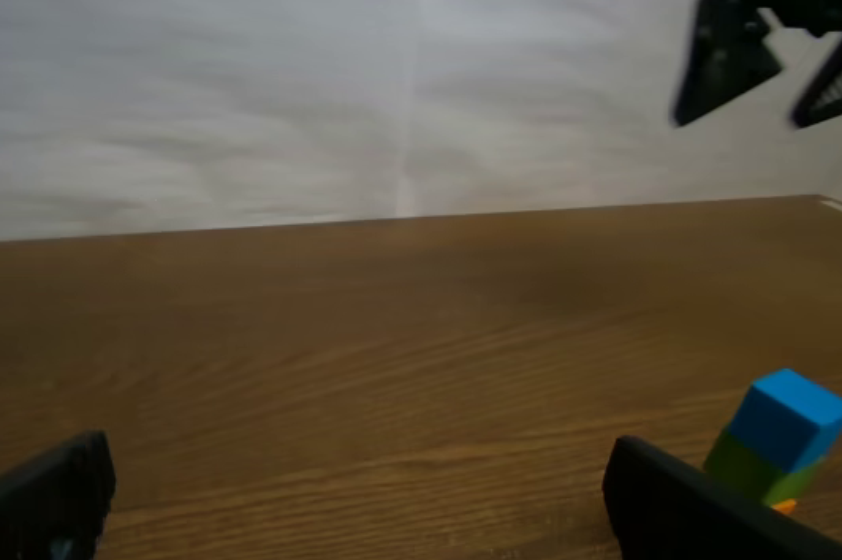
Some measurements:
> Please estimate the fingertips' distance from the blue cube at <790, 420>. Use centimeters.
21.0 cm
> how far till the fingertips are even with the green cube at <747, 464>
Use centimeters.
10.8 cm
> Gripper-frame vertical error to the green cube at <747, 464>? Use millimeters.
102 mm down
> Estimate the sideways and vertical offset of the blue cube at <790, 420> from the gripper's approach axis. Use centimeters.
17.1 cm to the right; 6.9 cm down
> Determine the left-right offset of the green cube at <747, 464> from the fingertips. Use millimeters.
171 mm to the right
